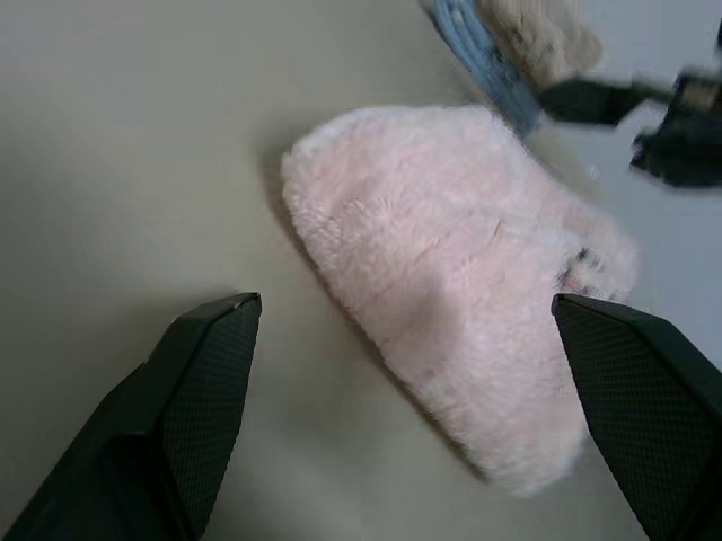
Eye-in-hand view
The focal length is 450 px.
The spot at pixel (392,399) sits 12.1 centimetres from the camera.
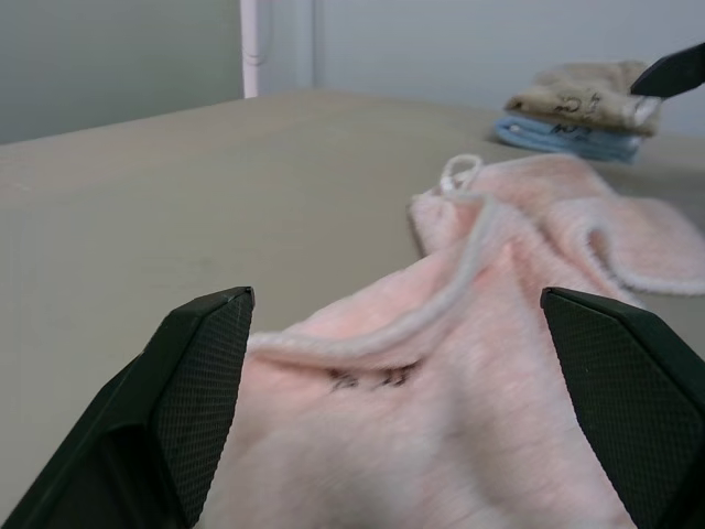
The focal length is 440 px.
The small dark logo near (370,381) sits 16.0 centimetres from the camera.
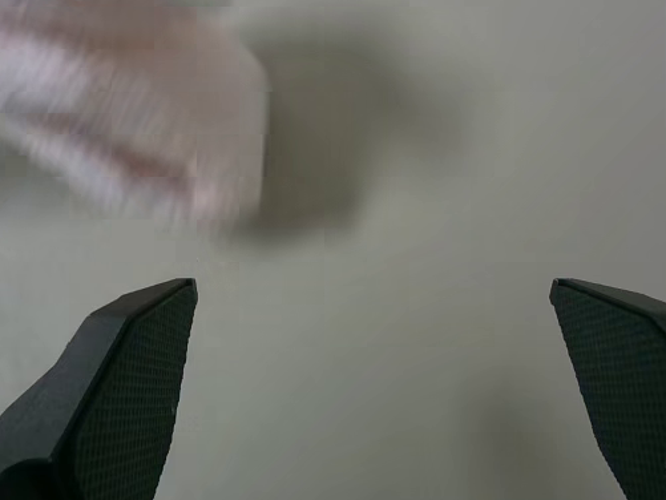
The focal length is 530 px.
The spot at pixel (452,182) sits 20.0 centimetres from the camera.
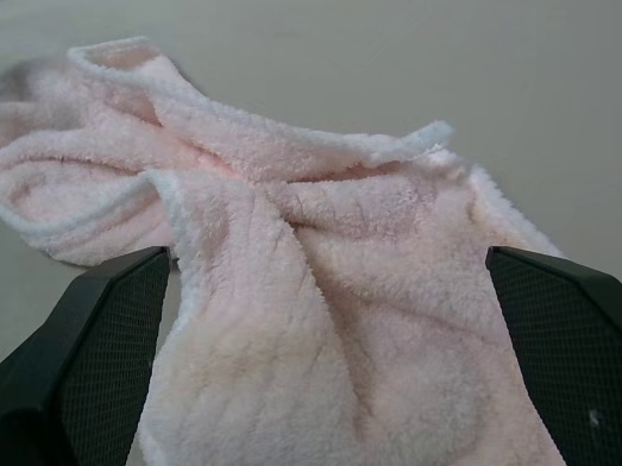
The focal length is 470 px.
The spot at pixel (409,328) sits 17.0 centimetres from the camera.
